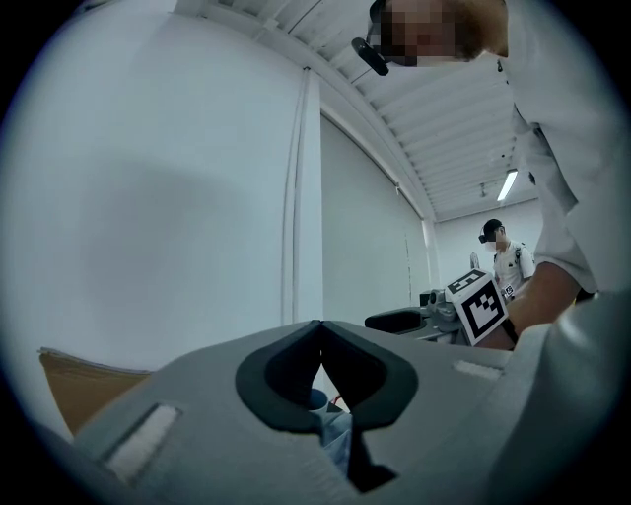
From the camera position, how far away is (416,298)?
6.297 feet

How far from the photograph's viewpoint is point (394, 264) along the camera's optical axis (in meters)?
1.471

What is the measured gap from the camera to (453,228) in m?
3.055

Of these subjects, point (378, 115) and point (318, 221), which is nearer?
point (318, 221)

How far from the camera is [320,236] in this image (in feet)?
1.567

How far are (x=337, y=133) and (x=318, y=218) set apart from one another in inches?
47.62

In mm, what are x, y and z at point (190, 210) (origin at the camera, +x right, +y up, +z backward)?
(-275, 84, -262)

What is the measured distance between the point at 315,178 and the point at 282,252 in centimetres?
31.0

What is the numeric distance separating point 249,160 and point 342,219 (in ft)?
2.259

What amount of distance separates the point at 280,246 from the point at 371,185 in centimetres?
135.7

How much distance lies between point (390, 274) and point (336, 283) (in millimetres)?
823

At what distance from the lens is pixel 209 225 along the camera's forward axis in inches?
11.33

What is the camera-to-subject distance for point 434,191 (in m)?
2.535

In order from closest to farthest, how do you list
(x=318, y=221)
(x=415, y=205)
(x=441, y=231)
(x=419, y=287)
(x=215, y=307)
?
(x=215, y=307) → (x=318, y=221) → (x=419, y=287) → (x=415, y=205) → (x=441, y=231)

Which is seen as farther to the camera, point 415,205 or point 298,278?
point 415,205

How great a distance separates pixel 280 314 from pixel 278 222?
25.2cm

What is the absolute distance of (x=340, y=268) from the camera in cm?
86.1

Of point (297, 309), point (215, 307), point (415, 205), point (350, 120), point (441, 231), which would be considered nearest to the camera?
point (215, 307)

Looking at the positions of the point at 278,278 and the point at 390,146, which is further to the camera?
the point at 390,146

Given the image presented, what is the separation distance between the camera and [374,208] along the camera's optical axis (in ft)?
4.402

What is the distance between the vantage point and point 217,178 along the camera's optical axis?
31.1cm

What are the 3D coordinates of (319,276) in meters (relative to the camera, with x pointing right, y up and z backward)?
(0.009, -0.083, -0.442)

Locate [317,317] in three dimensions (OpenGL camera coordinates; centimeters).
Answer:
(0.3, -19.7, -40.8)
